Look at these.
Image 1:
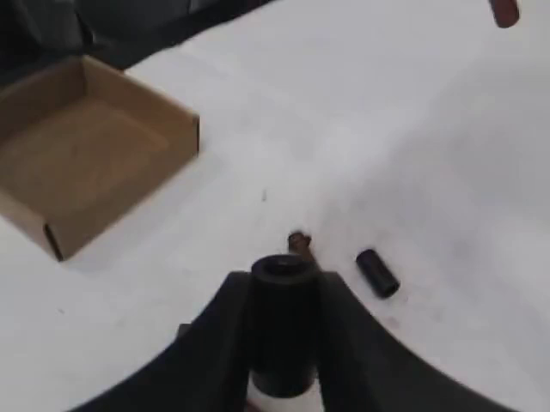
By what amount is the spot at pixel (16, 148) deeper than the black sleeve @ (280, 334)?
28.6 centimeters.
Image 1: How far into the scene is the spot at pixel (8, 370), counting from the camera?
25.6 centimeters.
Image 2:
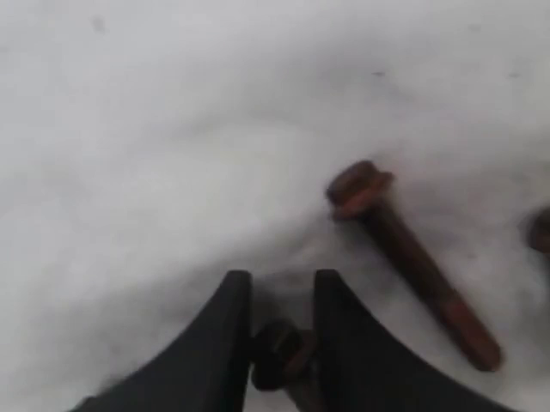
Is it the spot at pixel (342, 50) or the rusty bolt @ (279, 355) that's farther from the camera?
The spot at pixel (342, 50).
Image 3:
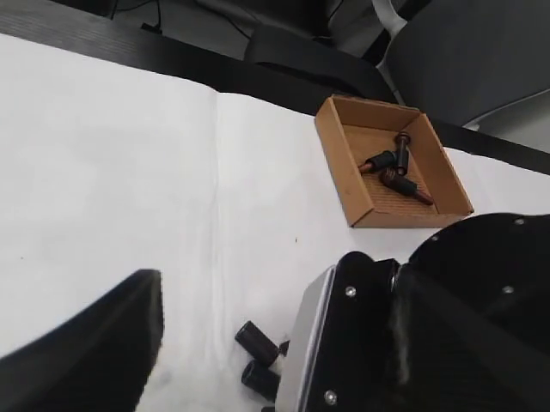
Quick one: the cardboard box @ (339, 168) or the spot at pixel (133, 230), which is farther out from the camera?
The cardboard box @ (339, 168).
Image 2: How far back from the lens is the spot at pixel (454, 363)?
13.5 centimeters.
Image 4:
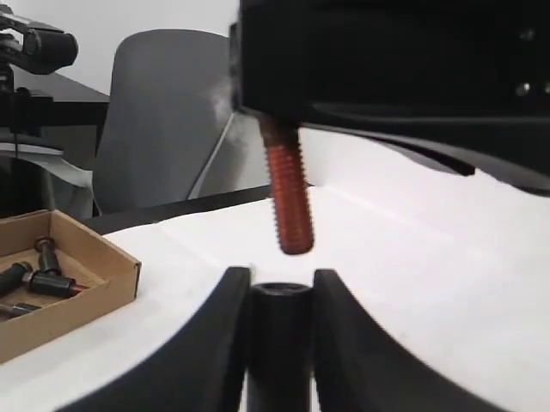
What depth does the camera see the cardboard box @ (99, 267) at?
44.4 centimeters.
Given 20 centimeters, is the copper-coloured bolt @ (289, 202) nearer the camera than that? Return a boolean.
True
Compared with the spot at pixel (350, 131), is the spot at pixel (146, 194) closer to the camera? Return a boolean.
False
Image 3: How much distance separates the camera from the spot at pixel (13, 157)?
33.6 centimeters.
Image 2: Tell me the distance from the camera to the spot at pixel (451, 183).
13.4 centimeters.
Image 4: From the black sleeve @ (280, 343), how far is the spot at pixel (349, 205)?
67.1 centimeters.
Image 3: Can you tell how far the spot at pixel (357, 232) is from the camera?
44.5 centimeters.
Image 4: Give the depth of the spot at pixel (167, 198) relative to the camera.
95.5 centimeters.
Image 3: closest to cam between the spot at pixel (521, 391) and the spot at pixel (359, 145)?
The spot at pixel (521, 391).
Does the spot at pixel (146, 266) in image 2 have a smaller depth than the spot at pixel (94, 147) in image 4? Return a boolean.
True
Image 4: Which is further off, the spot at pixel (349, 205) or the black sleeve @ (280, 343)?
The spot at pixel (349, 205).
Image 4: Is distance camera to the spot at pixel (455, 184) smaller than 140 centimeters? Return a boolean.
True
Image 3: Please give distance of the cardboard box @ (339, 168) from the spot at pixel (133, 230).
22.5 centimeters.
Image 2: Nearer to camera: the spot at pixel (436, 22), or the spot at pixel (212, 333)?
The spot at pixel (212, 333).
